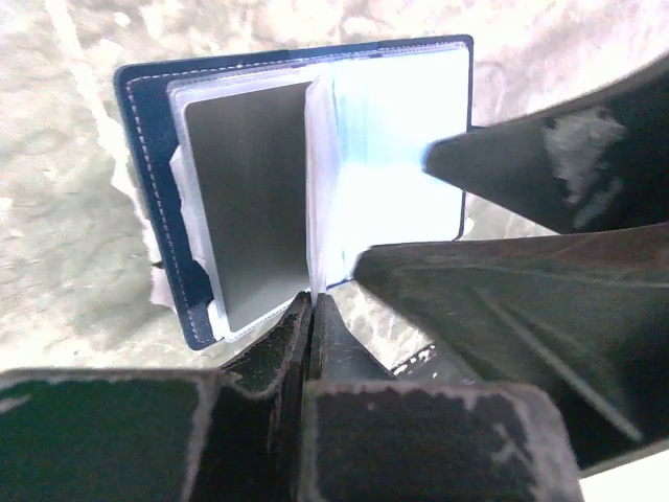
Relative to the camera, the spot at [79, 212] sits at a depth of 12 cm.
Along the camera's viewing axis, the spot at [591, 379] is 11 cm out.
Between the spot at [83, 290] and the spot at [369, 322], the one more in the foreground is the spot at [83, 290].
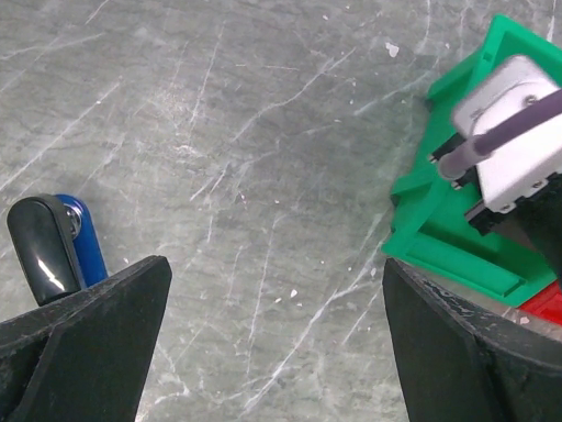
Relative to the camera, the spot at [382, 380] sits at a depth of 34 cm.
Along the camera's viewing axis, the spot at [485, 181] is 20 cm out.
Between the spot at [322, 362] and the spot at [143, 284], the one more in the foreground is the spot at [143, 284].
